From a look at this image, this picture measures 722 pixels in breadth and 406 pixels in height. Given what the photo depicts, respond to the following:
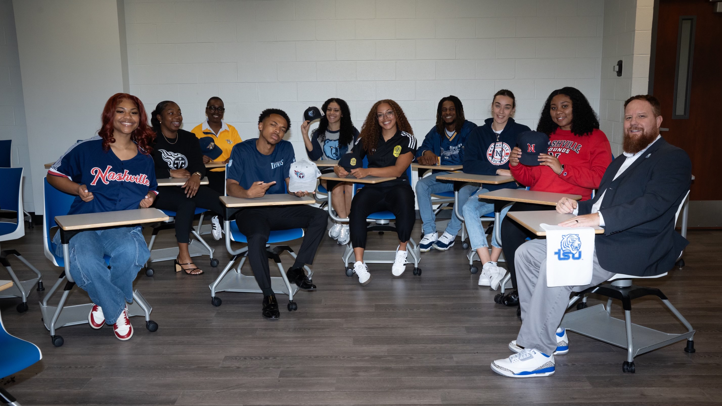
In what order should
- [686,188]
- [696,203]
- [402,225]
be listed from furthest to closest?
[696,203], [402,225], [686,188]

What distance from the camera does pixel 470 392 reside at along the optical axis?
2.29m

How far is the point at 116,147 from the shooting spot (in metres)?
3.07

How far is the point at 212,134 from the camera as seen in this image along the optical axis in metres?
5.41

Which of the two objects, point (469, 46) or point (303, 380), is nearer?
point (303, 380)

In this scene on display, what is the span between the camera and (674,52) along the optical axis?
5035 mm

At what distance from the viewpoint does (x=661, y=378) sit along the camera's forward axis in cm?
239

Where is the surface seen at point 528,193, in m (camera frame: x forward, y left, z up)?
(3.20, -1.00, 0.06)

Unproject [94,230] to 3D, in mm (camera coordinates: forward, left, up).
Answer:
(2900, 1436, -148)

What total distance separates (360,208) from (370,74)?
2.57m

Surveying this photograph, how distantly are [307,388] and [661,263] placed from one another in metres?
1.66

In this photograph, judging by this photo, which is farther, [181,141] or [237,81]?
[237,81]

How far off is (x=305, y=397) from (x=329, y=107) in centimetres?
345

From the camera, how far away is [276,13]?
5957 mm

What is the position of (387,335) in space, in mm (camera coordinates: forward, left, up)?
(2914, -146, -718)

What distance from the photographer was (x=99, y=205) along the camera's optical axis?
3.01 metres

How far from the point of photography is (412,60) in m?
5.98

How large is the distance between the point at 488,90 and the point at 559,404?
4.37 metres

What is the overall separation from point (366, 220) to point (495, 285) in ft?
3.86

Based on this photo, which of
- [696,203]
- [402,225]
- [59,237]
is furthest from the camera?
[696,203]

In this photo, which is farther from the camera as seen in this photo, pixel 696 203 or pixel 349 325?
pixel 696 203

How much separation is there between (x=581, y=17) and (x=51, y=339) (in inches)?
225

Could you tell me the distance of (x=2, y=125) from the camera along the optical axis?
622 cm
